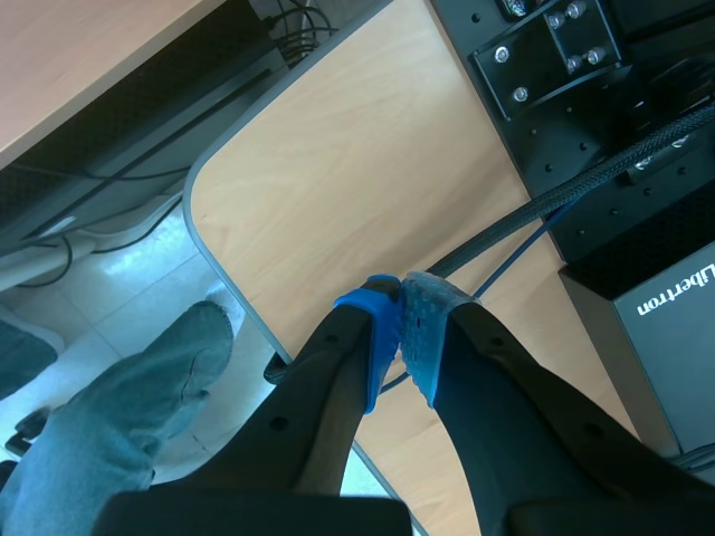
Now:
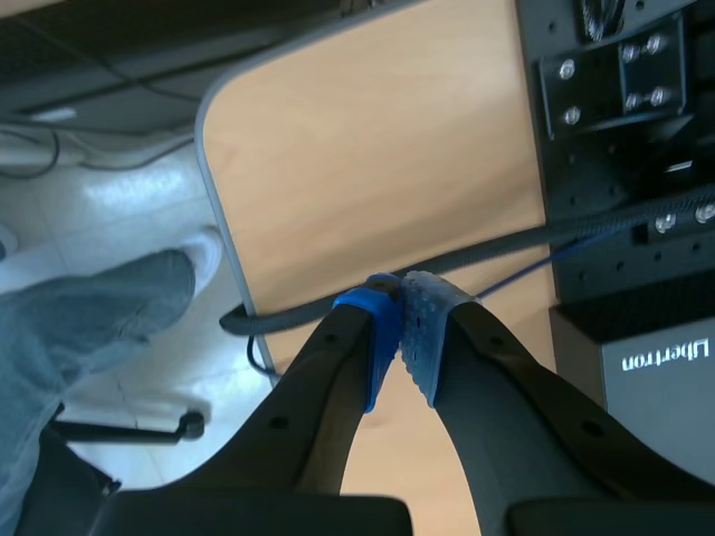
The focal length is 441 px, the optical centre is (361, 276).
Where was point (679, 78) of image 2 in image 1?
[607, 35]
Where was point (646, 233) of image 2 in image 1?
[628, 178]
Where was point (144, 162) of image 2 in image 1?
[148, 231]
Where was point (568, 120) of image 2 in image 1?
[517, 98]
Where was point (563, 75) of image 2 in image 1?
[500, 59]
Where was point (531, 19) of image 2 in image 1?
[453, 17]
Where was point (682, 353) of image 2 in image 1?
[692, 282]
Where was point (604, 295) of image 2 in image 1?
[607, 243]
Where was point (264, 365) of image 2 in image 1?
hidden
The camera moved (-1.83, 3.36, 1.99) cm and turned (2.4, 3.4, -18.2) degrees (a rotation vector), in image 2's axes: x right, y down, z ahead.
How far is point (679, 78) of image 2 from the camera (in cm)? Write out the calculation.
In image 1: (607, 35)
Lens distortion: small
With the camera's turn undone = (607, 35) rotated by (-2.4, -3.4, 18.2) degrees = (626, 145)
Parallax in y = 145 - 78 = 67 px
Pixels from centre = 145 - 276 = -131 px
Depth = (focal length × move down - pixels from centre × move ahead) / parallax = (441 × 3.36 - (-131) × 1.99) / 67 = (1481.76 - (-260.69)) / 67 = 1742.45 / 67 = 26.0 cm
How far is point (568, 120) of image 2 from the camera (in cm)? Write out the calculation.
In image 1: (517, 98)
Lens distortion: small
With the camera's turn undone = (517, 98) rotated by (-2.4, -3.4, 18.2) degrees = (530, 174)
Parallax in y = 174 - 120 = 54 px
Pixels from centre = 174 - 276 = -102 px
Depth = (focal length × move down - pixels from centre × move ahead) / parallax = (441 × 3.36 - (-102) × 1.99) / 54 = (1481.76 - (-202.98)) / 54 = 1684.74 / 54 = 31.2 cm
